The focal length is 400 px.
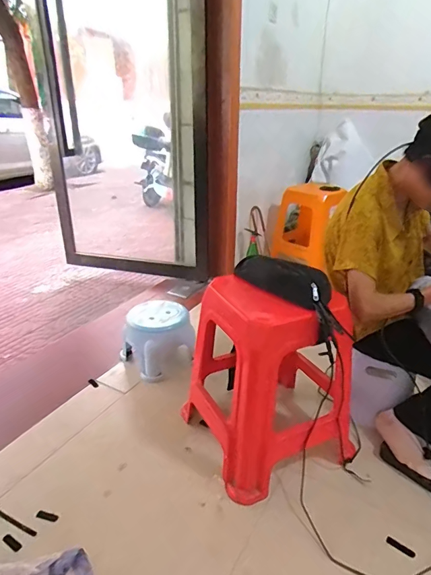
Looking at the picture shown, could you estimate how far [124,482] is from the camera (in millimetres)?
1049

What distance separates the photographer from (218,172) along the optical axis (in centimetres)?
206.7

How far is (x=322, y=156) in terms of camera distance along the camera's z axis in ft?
8.962

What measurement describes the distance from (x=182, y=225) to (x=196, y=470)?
130.8cm

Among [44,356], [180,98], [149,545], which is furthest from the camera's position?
[180,98]

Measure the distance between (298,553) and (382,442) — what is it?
0.420 meters

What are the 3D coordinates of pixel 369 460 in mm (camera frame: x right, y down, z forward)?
(423, 476, 1110)

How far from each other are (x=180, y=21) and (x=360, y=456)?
1.933m

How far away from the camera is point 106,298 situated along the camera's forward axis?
2017 millimetres

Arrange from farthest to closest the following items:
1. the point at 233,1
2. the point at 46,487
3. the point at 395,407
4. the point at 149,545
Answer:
the point at 233,1 > the point at 395,407 > the point at 46,487 > the point at 149,545

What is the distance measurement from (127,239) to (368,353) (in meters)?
1.861

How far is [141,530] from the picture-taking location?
3.053 ft

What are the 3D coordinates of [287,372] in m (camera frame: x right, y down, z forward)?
(0.238, 0.282, 1.339)

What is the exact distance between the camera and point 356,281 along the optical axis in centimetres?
105.3

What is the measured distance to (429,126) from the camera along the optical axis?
987mm

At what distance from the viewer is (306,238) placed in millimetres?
2298

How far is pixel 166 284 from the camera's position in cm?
206.2

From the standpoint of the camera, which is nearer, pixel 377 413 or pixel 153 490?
pixel 153 490

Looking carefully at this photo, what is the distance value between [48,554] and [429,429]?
100.0cm

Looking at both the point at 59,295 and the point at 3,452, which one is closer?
the point at 3,452

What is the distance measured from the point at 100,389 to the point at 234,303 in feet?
2.001

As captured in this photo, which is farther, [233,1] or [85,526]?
[233,1]

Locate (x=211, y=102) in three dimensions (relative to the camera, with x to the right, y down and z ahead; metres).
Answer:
(-0.017, -0.868, 1.897)
